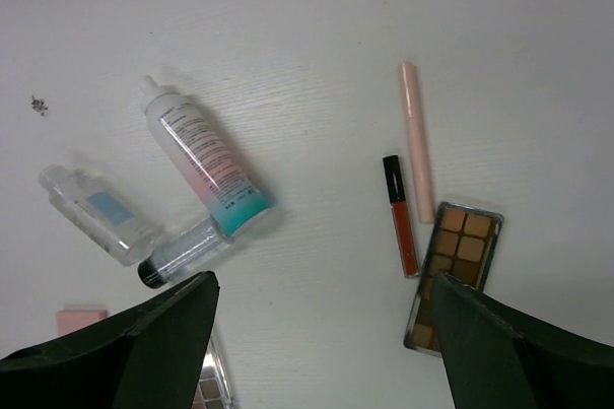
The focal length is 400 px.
Leave the leftmost of the two items and take the other. Which one gets taken, the bottle at pixel (x=79, y=196) or the eyeshadow palette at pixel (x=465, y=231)? Return JSON. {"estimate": "the eyeshadow palette"}
Which direction, left or right, must x grow across the image so that the eyeshadow palette gets a smaller x than the bottle at pixel (x=79, y=196)? Return JSON. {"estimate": "left"}
